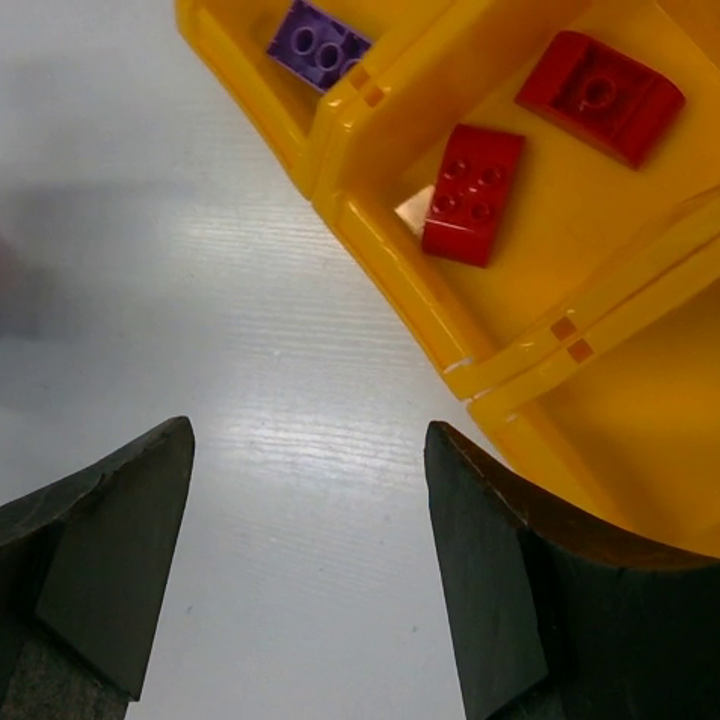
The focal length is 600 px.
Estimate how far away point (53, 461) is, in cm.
40.2
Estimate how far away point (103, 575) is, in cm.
9.3
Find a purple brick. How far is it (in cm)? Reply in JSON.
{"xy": [313, 44], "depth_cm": 28.4}
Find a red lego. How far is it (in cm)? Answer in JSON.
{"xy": [584, 86], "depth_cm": 24.6}
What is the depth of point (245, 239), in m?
0.333
